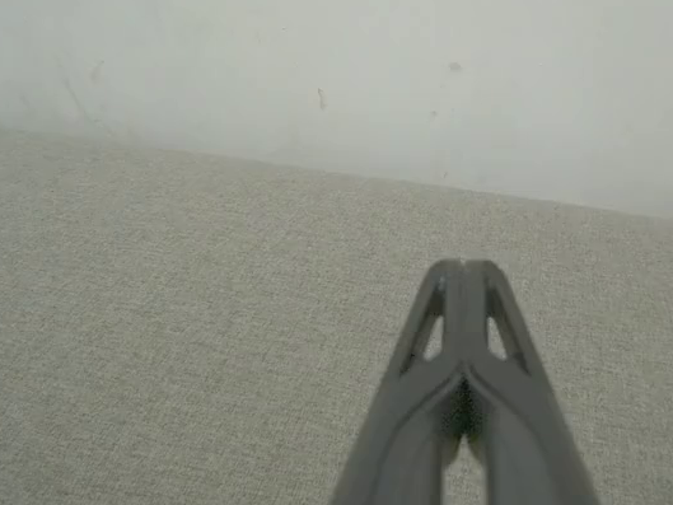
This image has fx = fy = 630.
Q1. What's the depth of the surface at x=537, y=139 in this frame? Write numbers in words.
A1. five hundred forty-three millimetres

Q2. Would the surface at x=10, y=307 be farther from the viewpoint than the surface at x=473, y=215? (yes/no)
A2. no

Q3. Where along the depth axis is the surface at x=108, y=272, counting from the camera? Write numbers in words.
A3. three hundred sixty-seven millimetres

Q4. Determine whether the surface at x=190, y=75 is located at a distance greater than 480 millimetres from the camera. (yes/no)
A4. yes

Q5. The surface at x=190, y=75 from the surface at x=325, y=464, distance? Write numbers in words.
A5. four hundred seventy-seven millimetres

